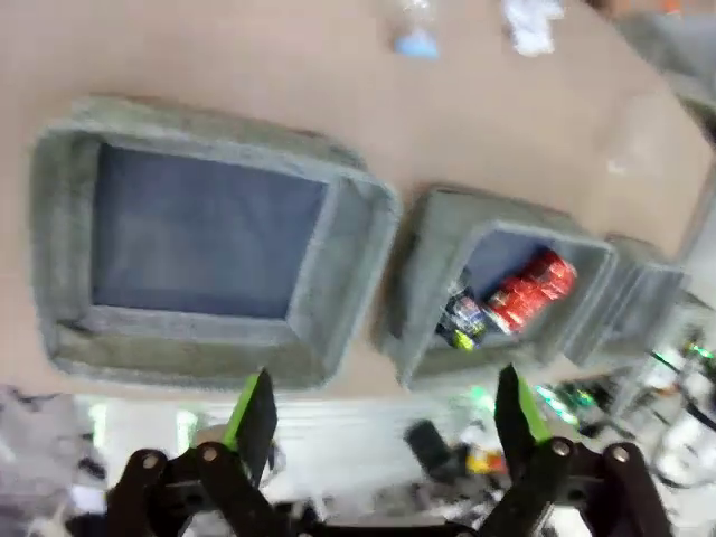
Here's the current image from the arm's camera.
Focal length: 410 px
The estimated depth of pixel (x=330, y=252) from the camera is 0.40 meters.
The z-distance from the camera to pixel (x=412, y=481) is 1.05 meters.
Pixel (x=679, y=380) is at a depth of 1.42 meters.
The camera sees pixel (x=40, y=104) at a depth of 0.23 meters.
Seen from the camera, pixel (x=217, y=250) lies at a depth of 0.36 meters.
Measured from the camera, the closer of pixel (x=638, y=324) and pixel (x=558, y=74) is pixel (x=558, y=74).
